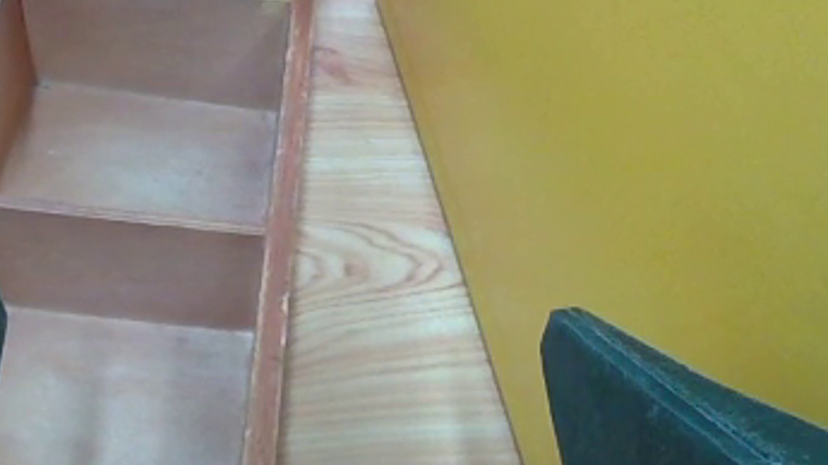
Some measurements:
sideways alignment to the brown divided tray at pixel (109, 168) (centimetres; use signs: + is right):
-5.2
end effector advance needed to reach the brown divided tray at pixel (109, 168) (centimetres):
10.8
